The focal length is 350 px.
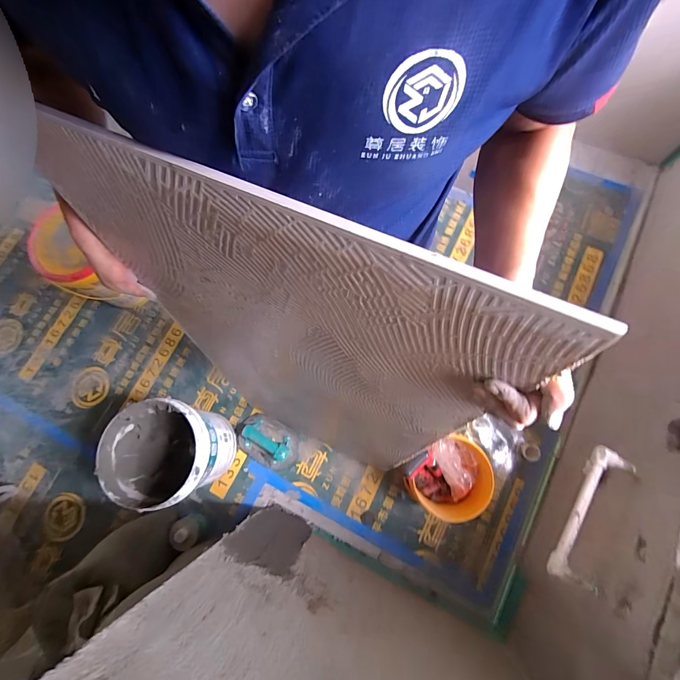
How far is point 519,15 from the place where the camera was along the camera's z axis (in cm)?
18.3

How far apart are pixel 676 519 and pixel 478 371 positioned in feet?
2.671

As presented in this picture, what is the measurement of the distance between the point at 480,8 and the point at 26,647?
1.661 metres

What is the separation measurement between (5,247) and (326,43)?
87.76 inches

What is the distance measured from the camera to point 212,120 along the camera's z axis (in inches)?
8.98

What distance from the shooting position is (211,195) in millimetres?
288

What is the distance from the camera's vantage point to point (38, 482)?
1377 millimetres

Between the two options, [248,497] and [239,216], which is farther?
[248,497]

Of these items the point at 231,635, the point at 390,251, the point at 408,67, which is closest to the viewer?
the point at 408,67

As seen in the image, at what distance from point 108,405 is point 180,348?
13.89 inches

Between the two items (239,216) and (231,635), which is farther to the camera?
(231,635)

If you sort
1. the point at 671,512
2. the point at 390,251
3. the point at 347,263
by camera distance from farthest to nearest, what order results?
the point at 671,512 → the point at 347,263 → the point at 390,251

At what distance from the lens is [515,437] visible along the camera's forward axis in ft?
4.299

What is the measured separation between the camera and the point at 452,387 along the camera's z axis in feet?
1.278

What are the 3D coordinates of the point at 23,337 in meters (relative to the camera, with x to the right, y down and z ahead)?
(-1.400, -0.010, 1.566)

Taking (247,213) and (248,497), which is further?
(248,497)

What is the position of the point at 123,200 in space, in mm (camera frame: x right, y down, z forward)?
(-228, -147, 371)

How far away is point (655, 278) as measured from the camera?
3.884 feet

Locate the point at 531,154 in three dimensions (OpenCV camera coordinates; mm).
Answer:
(186, -181, 345)

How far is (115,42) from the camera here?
0.198 meters

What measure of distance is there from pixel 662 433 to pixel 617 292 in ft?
2.221

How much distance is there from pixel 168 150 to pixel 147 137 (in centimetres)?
1.7

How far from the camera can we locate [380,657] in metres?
0.691
